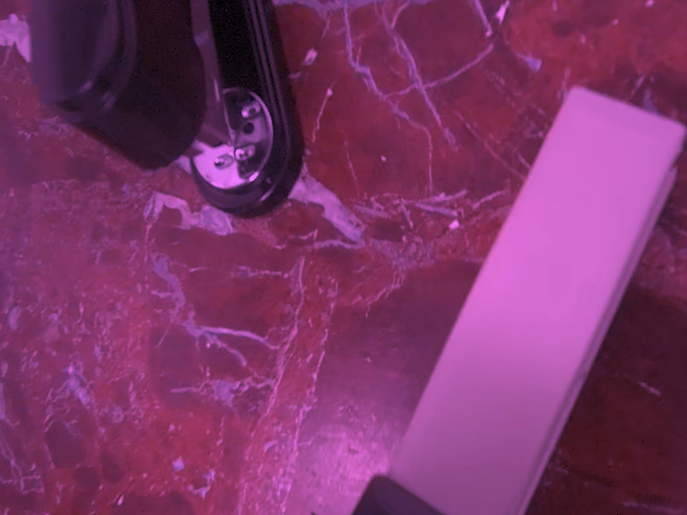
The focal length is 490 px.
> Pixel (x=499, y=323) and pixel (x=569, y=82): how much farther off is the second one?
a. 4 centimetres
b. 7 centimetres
a.
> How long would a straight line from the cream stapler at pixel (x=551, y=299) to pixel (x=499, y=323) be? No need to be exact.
1 centimetre
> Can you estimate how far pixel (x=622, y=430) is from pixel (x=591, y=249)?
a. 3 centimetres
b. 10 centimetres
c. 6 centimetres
c.
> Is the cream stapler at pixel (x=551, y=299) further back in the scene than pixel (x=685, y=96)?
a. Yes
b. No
b.
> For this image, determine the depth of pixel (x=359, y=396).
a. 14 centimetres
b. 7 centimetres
a.
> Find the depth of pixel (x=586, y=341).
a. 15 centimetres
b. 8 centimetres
b.
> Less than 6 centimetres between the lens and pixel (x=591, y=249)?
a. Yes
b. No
b.
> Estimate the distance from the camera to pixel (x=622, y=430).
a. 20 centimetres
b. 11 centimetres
b.
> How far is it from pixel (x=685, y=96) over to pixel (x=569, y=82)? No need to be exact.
3 centimetres
